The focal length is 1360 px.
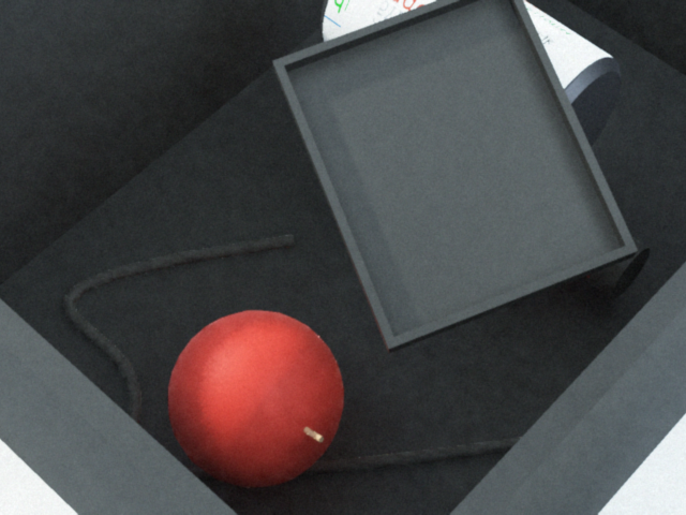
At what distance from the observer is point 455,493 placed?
0.609 m

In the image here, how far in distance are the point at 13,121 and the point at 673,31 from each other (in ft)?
1.138

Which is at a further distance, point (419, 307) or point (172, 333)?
point (172, 333)

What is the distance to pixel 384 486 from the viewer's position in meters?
0.611

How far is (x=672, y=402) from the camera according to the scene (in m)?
0.577

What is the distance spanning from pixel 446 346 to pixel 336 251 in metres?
0.076

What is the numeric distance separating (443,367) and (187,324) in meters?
0.125

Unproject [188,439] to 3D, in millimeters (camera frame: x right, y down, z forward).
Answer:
(-65, 76, 569)

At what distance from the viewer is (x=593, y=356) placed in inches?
25.36

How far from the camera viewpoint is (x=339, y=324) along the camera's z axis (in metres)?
0.656

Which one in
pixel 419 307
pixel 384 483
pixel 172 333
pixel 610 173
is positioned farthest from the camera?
pixel 610 173

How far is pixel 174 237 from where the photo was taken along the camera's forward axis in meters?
0.685

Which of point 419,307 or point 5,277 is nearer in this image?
point 419,307

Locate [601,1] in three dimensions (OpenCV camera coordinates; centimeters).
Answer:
(14.3, -14.1, 74.5)

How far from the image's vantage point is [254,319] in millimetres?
577

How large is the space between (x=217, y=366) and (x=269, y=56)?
0.766ft

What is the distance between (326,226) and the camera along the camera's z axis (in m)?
0.687
